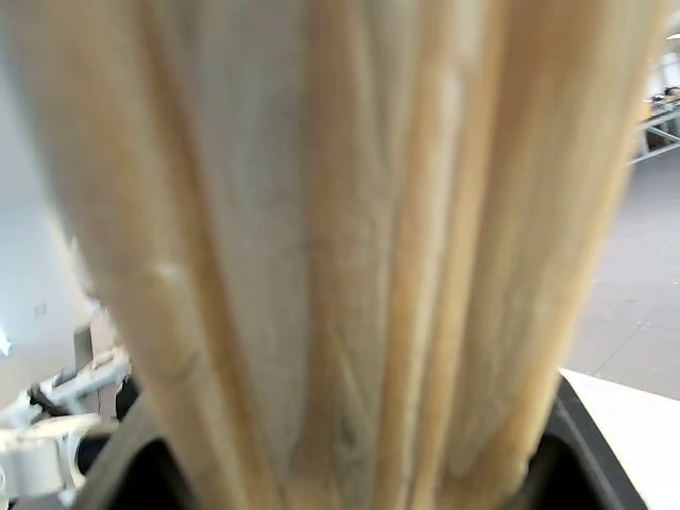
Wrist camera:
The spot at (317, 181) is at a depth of 45 millimeters.
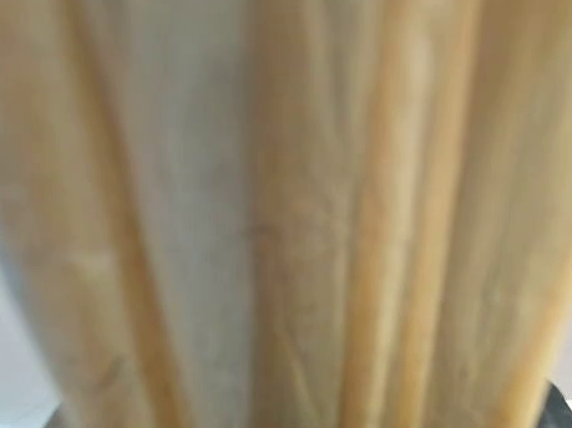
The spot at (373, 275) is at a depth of 46 millimeters.
